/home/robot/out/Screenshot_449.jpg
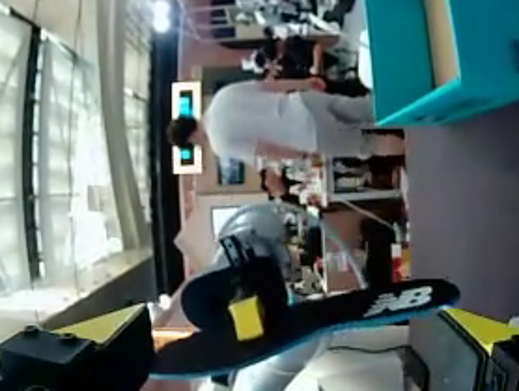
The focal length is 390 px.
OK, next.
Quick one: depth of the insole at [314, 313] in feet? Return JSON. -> {"answer_ft": 1.0}
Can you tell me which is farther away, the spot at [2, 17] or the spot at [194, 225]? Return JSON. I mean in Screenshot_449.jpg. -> {"answer": "spot at [194, 225]"}
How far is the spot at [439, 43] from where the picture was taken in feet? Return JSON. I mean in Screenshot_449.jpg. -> {"answer_ft": 2.2}
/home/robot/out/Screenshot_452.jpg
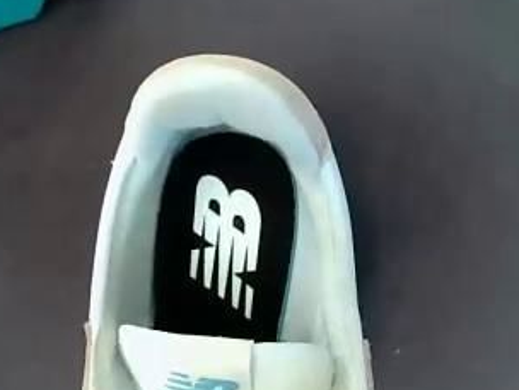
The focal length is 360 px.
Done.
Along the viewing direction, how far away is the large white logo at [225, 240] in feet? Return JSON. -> {"answer_ft": 0.5}
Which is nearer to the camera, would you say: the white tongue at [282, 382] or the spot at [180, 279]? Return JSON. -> {"answer": "white tongue at [282, 382]"}
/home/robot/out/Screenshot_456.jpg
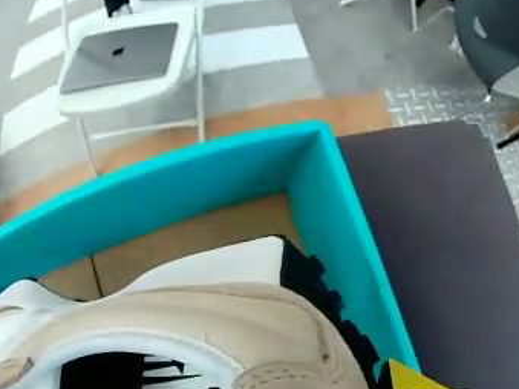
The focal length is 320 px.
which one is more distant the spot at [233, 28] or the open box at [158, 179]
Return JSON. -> {"answer": "spot at [233, 28]"}
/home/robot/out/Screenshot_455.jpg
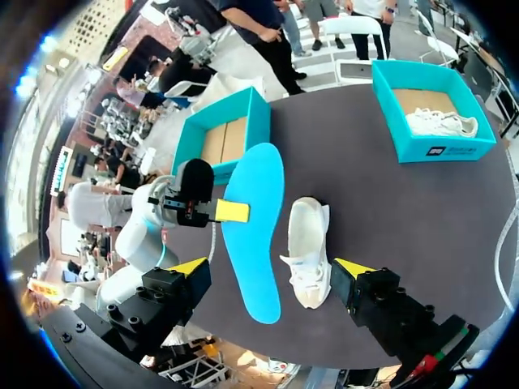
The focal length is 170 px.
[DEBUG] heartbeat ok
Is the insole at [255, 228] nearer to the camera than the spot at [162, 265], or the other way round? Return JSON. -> {"answer": "insole at [255, 228]"}
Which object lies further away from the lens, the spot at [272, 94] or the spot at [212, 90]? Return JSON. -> {"answer": "spot at [272, 94]"}
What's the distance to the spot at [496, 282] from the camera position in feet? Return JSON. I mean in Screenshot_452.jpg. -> {"answer_ft": 0.6}
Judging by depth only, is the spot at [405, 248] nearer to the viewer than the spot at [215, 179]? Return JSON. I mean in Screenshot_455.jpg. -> {"answer": true}
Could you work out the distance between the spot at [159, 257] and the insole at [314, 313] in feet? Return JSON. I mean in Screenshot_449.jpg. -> {"answer_ft": 24.0}
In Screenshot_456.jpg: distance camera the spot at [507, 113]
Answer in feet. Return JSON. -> {"answer_ft": 4.6}
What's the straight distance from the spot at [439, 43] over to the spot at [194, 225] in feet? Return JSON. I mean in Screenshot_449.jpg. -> {"answer_ft": 22.6}
